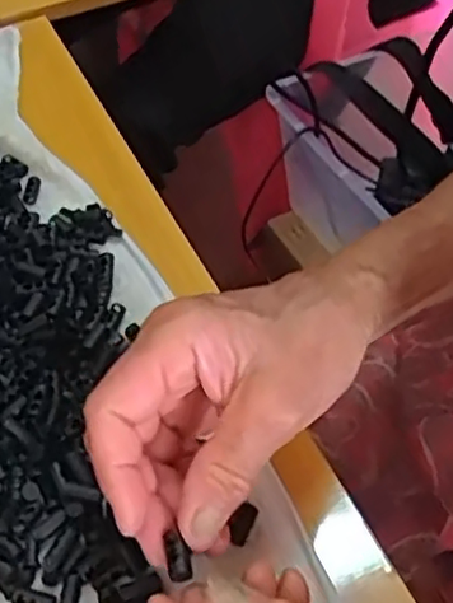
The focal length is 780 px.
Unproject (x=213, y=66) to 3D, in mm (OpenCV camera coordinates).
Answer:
(-16, -266, 890)

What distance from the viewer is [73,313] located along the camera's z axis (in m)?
0.43

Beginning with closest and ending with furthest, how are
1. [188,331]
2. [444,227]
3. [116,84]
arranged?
[188,331] → [444,227] → [116,84]

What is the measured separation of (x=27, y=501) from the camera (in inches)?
14.10

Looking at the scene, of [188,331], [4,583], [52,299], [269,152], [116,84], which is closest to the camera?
[188,331]

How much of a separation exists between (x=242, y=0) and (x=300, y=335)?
2.198 feet

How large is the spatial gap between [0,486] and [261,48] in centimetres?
68.9

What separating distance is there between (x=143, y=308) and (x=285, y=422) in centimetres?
17.4

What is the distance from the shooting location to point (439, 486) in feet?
1.38

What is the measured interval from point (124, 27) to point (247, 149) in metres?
0.34

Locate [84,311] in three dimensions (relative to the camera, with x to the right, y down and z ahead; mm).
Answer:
(-79, 5, 431)

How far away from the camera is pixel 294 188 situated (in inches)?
33.77

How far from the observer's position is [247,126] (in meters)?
0.89

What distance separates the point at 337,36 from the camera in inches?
32.90

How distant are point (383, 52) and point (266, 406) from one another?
0.64 m

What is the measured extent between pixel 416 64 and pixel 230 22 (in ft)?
0.68

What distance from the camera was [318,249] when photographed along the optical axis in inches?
34.83

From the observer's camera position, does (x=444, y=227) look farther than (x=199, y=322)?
Yes

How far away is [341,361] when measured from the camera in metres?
0.31

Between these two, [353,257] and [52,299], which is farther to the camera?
[52,299]

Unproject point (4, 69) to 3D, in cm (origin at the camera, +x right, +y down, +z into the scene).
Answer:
(-16.8, -17.5, 58.2)

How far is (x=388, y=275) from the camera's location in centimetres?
33.6

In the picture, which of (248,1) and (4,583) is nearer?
(4,583)
